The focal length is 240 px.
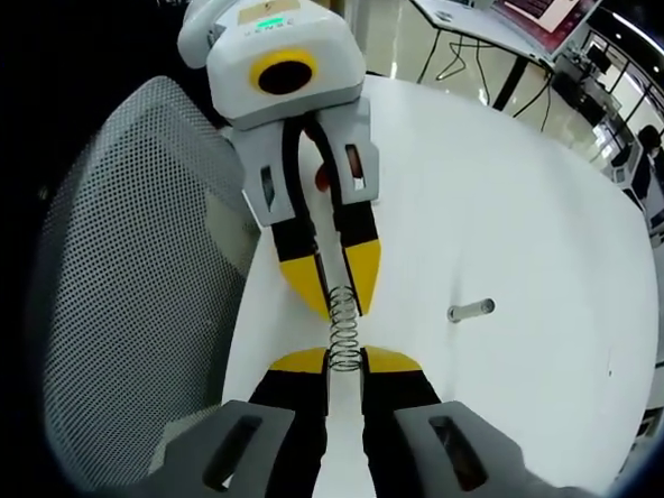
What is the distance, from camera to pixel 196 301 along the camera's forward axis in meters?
0.195

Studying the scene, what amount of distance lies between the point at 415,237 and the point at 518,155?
0.272 meters

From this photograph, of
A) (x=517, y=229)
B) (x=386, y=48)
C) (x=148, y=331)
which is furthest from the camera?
(x=386, y=48)

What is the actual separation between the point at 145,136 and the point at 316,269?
0.529ft

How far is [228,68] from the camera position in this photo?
6.4cm

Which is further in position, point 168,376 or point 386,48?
point 386,48

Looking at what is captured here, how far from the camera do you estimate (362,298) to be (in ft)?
0.460

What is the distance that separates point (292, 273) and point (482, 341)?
19.5 centimetres

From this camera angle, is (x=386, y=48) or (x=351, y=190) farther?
(x=386, y=48)

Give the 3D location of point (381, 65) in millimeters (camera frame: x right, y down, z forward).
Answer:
(439, -1640, 1629)

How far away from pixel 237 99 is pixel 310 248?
0.089 metres

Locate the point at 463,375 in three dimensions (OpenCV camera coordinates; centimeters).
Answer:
(12.4, 12.1, 17.7)

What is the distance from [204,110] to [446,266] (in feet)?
0.893

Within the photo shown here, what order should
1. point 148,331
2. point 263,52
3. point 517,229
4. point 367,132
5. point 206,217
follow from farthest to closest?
1. point 517,229
2. point 206,217
3. point 148,331
4. point 367,132
5. point 263,52

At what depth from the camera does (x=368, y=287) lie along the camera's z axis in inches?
5.47

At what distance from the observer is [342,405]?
0.173m

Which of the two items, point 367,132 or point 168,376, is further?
point 168,376

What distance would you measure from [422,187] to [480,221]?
3.17 inches

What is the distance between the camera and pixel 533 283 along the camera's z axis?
207mm

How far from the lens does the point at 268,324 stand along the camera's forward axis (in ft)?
0.660

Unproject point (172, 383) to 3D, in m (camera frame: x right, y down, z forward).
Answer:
(-0.154, 0.129, 0.163)

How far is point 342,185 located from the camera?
0.128 meters

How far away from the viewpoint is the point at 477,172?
26.3 cm
